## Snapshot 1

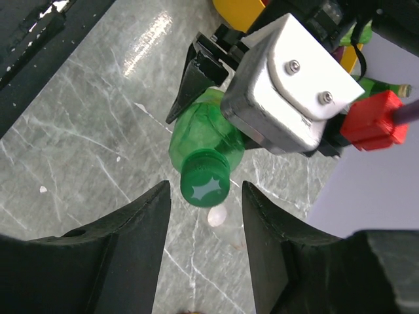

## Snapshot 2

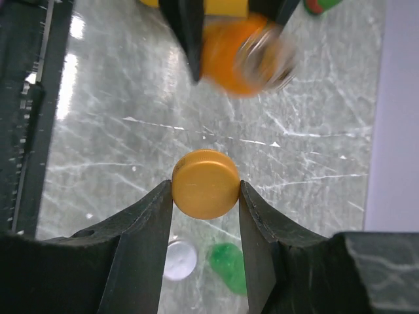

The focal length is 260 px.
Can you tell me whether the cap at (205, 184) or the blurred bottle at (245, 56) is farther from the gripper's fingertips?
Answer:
The blurred bottle.
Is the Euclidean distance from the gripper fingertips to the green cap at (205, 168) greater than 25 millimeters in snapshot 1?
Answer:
Nope.
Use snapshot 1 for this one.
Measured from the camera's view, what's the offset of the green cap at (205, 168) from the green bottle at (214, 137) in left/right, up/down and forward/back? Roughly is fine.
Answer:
Left 5 millimeters, down 22 millimeters, back 44 millimeters.
